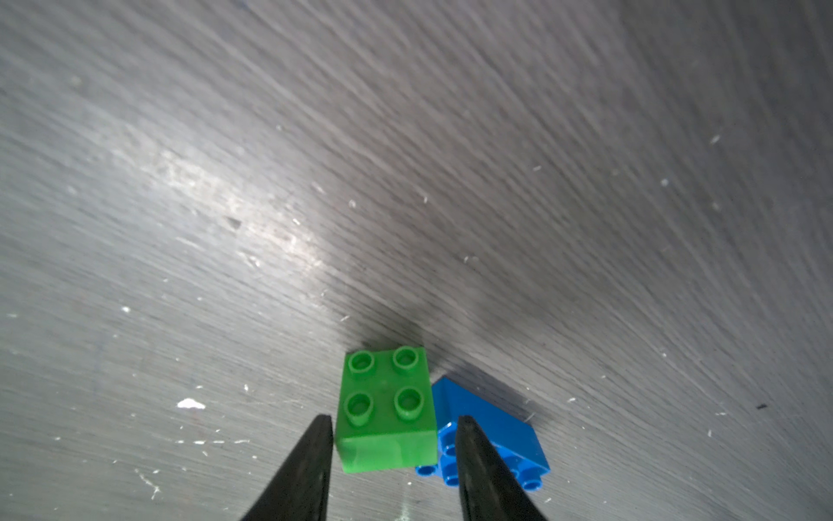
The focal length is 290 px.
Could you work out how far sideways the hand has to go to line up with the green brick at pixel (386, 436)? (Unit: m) 0.006 meters to the left.
